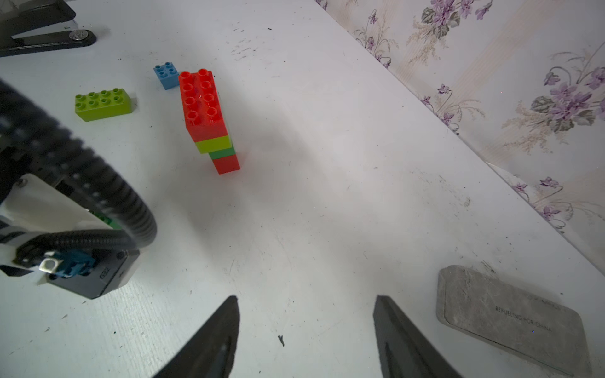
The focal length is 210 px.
Input: Quick check: how far is the flat grey slab seen at (510, 320) from the point at (86, 272), in cm? Say it as you would aloud.
Output: forty-one centimetres
Input: From this vantage point, how far off is the flat grey slab seen at (510, 320), in cm? Say it as you would aloud.
Output: twenty-five centimetres
Input: How far does the camera sit from the part-built spoon seen at (206, 115), in cm? Say it as you would aloud.
Output: nineteen centimetres
Input: Say the depth of the blue brick seen at (166, 74). (in cm) Say it as you would aloud.
Output: thirty-six centimetres
Input: Could you estimate how much farther the point at (210, 15) is from the camera than the lime brick seen at (102, 102), in cm? Say it as you would aloud.
Output: fifteen centimetres
Input: As seen in the photo, which lies farther from the camera: the point at (323, 321) or the point at (336, 13)?
Output: the point at (336, 13)
Input: How far from the camera would you say the point at (86, 272) is, in cm? Say it as you would aloud.
Output: thirteen centimetres
